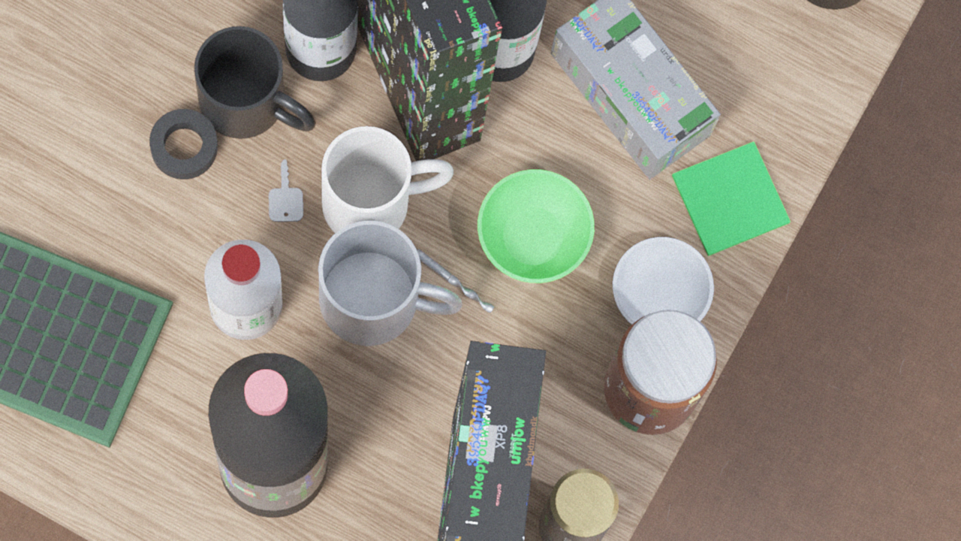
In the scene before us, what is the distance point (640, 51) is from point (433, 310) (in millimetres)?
274

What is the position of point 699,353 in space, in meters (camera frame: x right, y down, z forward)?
(0.170, 0.064, 2.238)

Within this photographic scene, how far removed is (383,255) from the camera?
2.384m

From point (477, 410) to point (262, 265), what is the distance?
0.278 meters

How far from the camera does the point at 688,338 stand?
224.0 centimetres

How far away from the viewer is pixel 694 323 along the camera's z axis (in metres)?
2.243

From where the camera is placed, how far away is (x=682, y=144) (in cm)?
236.9

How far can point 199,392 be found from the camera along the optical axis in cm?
235.3

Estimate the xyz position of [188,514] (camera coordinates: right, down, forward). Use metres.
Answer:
(-0.236, 0.197, 2.329)

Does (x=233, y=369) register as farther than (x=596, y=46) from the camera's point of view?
No

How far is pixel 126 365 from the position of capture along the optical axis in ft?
7.680

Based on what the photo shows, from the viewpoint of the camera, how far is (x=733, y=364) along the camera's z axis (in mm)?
3062

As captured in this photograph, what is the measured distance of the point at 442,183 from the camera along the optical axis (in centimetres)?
236.1

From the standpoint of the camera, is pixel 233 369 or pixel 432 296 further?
pixel 432 296

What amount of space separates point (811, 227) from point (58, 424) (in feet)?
3.465

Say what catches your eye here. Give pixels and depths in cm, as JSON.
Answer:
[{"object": "jar", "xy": [660, 372], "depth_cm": 223.3}, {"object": "bowl", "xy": [662, 279], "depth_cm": 239.1}]

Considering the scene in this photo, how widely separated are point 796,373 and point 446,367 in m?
0.786

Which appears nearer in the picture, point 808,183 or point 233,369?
point 233,369
